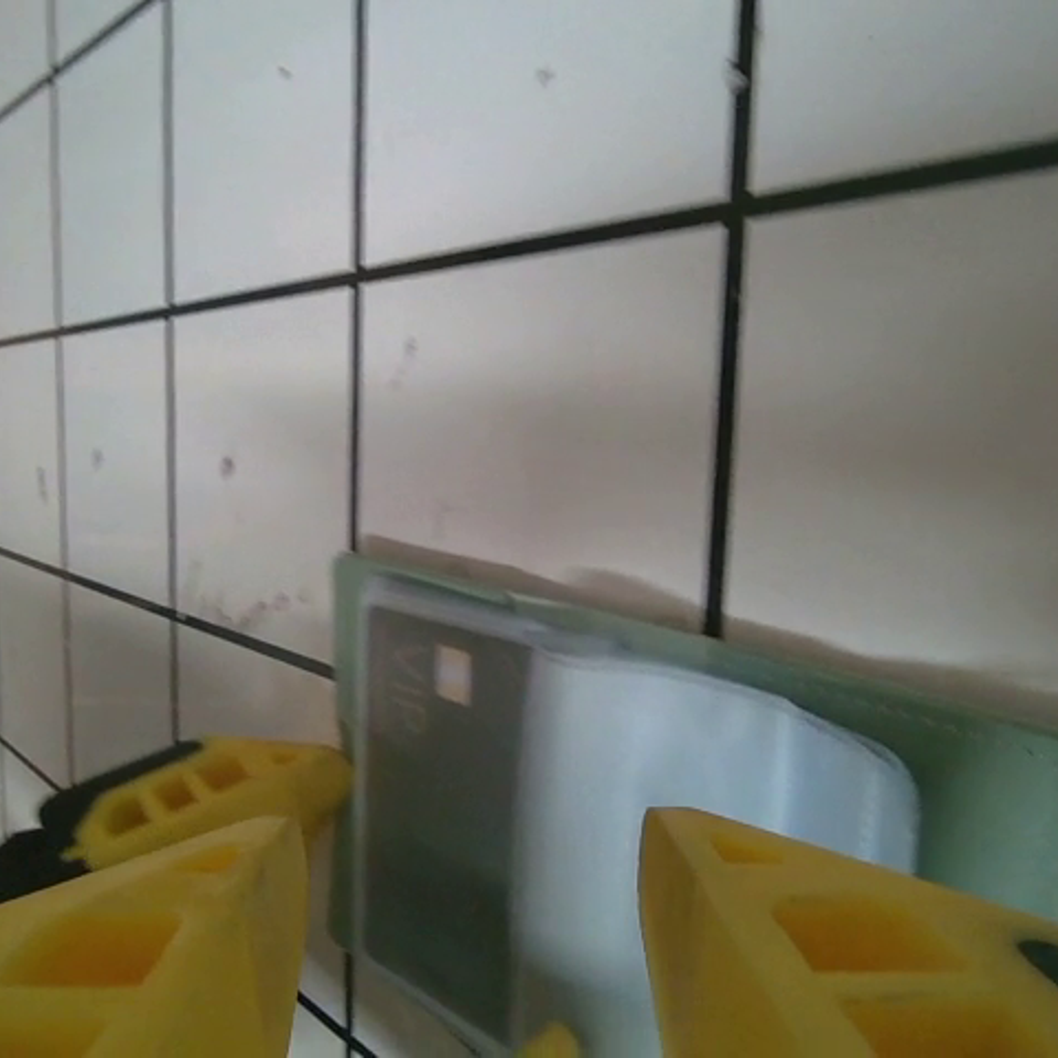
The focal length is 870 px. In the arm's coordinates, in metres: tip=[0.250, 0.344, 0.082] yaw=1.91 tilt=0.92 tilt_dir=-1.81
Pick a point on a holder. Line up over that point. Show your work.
Holder: pixel (1026, 772)
Where the gripper would land: (770, 747)
Offset right in the picture: about 0.035 m
Offset up in the picture: about 0.003 m
Picture right, in the arm's axes = (cos(yaw), sin(yaw)) = (cos(1.91), sin(1.91)) = (-0.333, 0.943)
Picture up, in the arm's axes = (-sin(yaw), cos(yaw)) = (-0.943, -0.333)
Move = offset right * picture right + offset up * picture up = 0.035 * (-0.333, 0.943) + 0.003 * (-0.943, -0.333) = (-0.014, 0.032) m
Goal = tip + move = (0.250, 0.344) + (-0.014, 0.032) = (0.236, 0.376) m
Length of the move = sqrt((-0.014)^2 + 0.032^2) = 0.035 m
Already lined up (within 0.02 m)? 0.035 >= 0.02, so no
